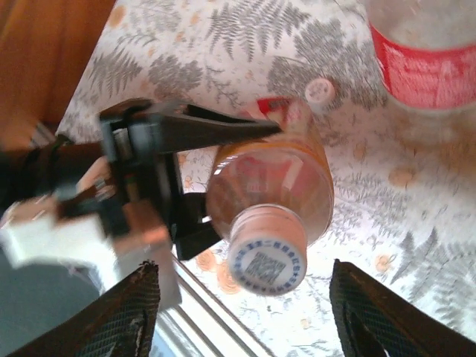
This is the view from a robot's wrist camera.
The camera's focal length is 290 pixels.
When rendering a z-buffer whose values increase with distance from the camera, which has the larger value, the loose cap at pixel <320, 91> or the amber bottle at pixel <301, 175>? the loose cap
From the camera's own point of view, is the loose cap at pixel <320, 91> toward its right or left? right
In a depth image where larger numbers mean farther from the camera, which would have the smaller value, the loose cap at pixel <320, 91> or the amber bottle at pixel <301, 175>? the amber bottle
